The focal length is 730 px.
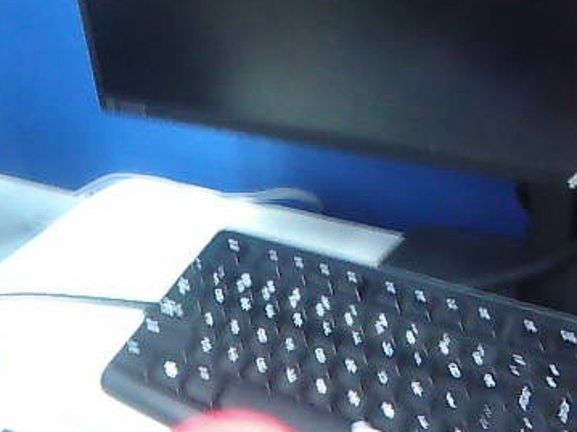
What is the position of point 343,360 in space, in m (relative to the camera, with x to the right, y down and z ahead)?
(0.031, 0.082, 0.425)

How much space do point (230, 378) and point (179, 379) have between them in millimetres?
31

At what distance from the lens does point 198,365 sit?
0.434 m

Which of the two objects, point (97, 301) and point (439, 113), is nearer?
point (439, 113)

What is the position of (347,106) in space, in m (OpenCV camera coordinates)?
(0.033, -0.060, 0.402)

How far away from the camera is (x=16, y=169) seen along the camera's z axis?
778 mm

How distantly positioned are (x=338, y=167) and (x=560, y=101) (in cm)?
25.9

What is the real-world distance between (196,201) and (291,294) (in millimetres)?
195

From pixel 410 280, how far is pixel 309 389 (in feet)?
0.341

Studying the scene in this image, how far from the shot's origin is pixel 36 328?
499mm

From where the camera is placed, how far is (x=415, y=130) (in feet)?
1.289

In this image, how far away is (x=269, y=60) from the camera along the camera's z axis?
40.7 centimetres

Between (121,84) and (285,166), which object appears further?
(285,166)

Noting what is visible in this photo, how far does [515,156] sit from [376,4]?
0.104 meters

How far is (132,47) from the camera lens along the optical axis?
0.443 meters

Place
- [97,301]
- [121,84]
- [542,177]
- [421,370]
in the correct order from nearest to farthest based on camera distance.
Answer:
[542,177] → [421,370] → [121,84] → [97,301]

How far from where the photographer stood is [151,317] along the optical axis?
46.9 cm

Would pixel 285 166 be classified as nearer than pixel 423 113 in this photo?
No

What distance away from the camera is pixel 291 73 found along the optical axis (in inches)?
15.92

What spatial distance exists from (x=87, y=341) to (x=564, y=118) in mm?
324

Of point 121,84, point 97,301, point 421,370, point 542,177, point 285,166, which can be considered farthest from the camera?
point 285,166

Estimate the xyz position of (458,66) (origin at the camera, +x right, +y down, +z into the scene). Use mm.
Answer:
(84, -74, 361)

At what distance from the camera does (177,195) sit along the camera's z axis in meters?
0.647
